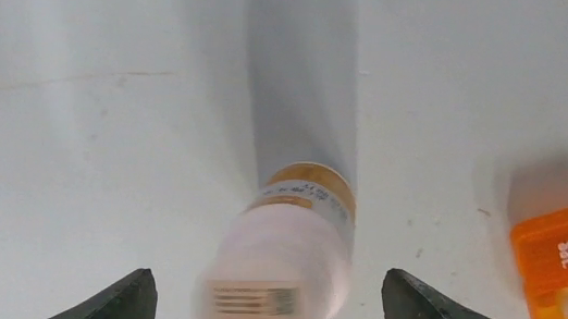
[request] Where along the depth axis is the white pill bottle, counting from the camera in centimeters? Return JSON.
[reply] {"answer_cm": 14.1}
[request] How far across, left or right, is the white pill bottle from the jaws in centimeters? Return JSON. Use signs: + is right.
[reply] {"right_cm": 0.2}
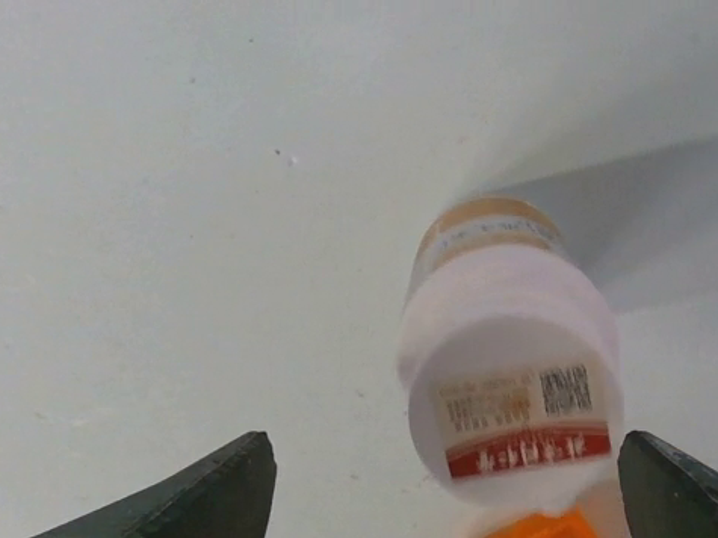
[request] Where along the depth axis is the white pill bottle, counting from the camera in centimeters? Return JSON.
[reply] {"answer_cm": 11.2}
[request] How far across, left or right, is the white pill bottle from the jaws in centimeters? Return JSON. Use signs: + is right.
[reply] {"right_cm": 1.1}
